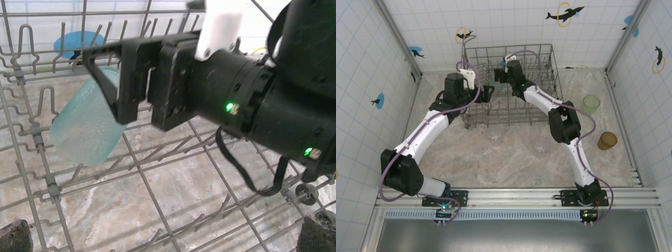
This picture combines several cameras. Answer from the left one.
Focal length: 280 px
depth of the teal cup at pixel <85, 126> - 10.5 in
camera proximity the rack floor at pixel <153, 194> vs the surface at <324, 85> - The surface at <324, 85>
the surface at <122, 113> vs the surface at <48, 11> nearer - The surface at <122, 113>
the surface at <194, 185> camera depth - 16.2 in
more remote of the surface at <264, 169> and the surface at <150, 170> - The surface at <264, 169>
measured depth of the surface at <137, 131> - 17.4 in
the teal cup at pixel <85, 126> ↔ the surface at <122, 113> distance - 2.9 in
